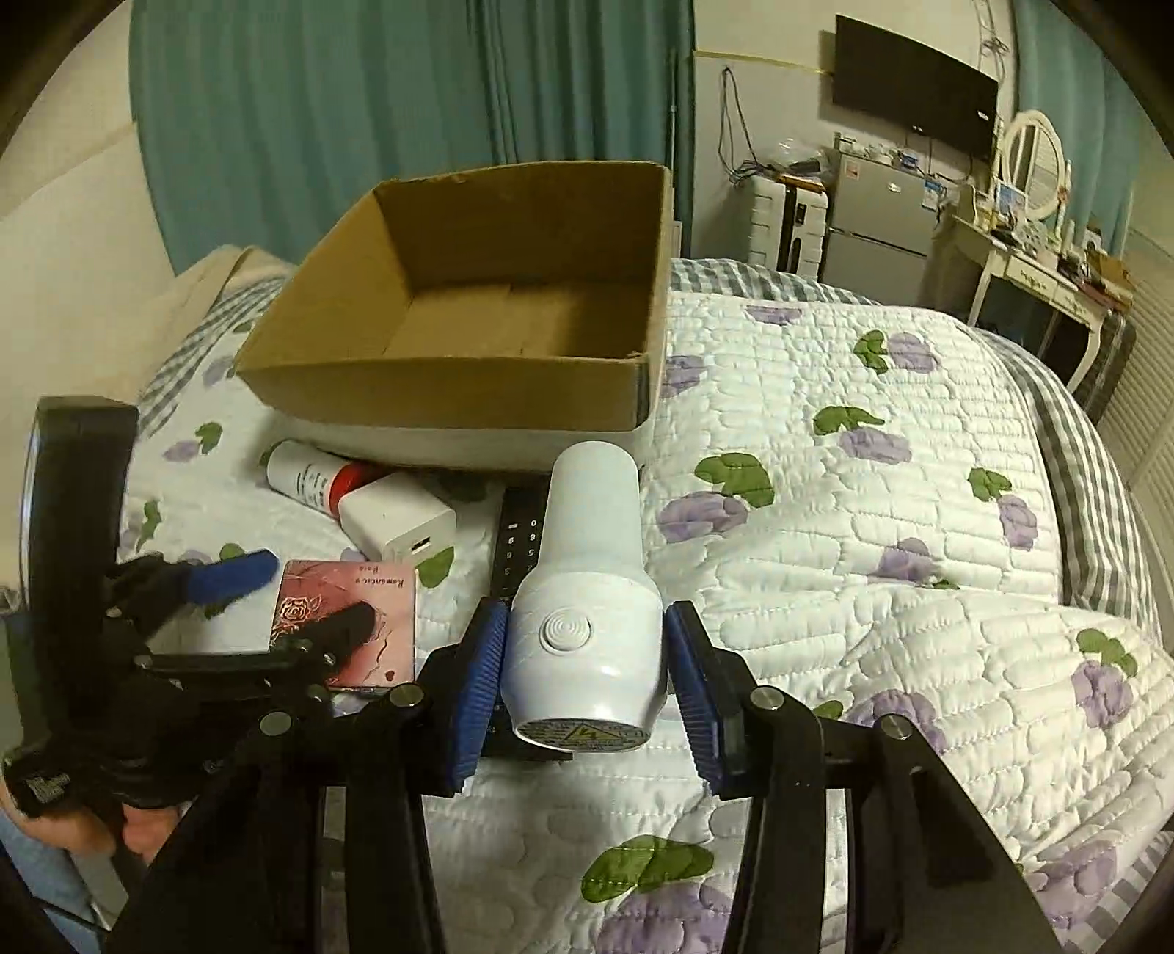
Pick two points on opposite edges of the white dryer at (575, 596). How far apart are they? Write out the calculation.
True span ≈ 3.7 cm
Opposite edges: (513, 598), (659, 595)
Apparent span = √((659 - 513)² + (598 - 595)²) = 146 px
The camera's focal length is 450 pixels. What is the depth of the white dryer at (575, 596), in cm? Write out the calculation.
Depth = focal length · true span / apparent span = 450 · 3.7 / 146 = 11.4 cm
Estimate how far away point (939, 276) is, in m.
1.293
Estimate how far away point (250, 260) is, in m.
0.546
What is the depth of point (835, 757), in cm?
6.1
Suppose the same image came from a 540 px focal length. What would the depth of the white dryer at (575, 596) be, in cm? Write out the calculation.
Depth = focal length · true span / apparent span = 540 · 3.7 / 146 = 13.7 cm
